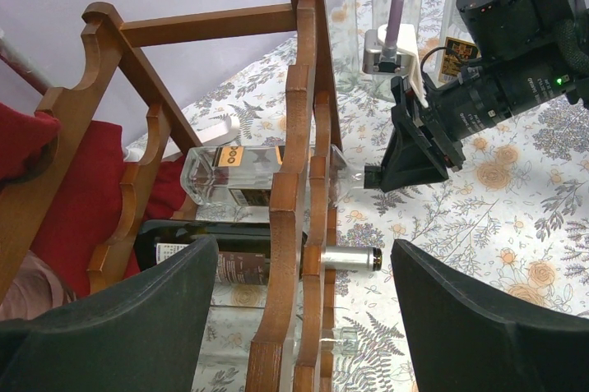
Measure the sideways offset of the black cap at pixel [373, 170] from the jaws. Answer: Right by 3.0 inches
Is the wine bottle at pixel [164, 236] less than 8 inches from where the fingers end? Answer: No
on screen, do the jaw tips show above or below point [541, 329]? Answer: Above
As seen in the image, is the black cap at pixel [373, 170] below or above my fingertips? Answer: Above
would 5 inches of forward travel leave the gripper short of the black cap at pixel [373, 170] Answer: Yes
